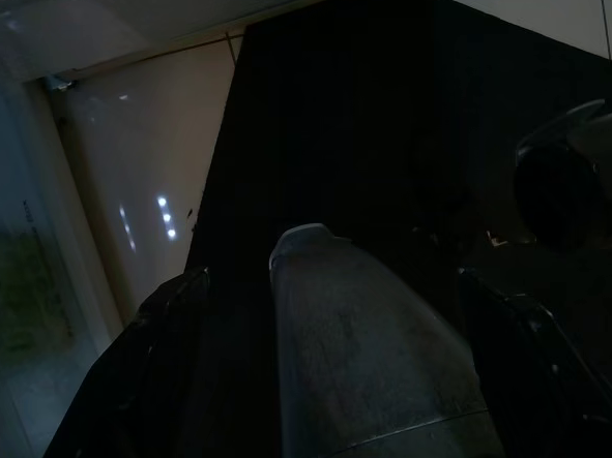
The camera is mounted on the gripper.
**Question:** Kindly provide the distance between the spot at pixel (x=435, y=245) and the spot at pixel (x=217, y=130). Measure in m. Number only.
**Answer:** 0.372

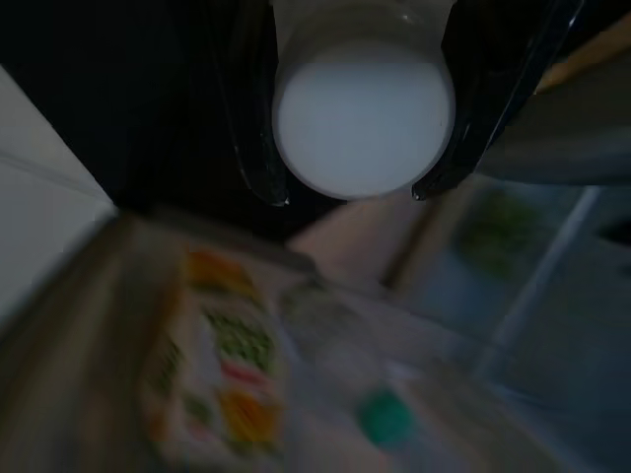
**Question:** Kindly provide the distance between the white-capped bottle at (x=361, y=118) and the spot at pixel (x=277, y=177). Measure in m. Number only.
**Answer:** 0.024

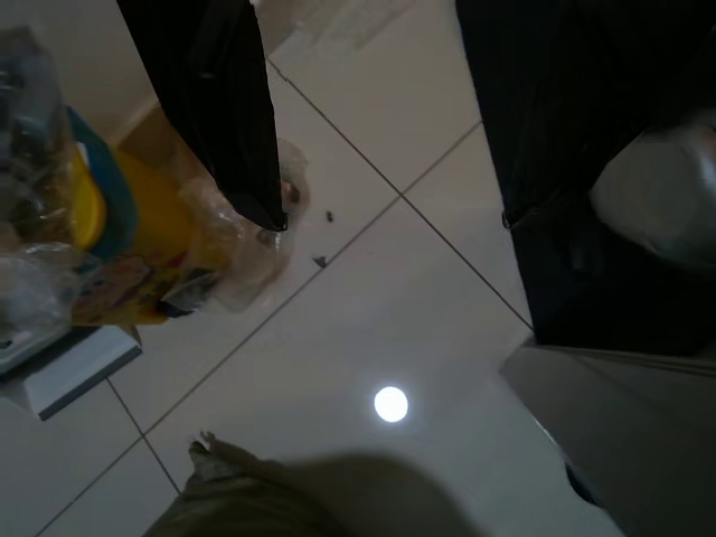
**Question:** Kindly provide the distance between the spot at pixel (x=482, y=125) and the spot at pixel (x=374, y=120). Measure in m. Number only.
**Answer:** 0.171

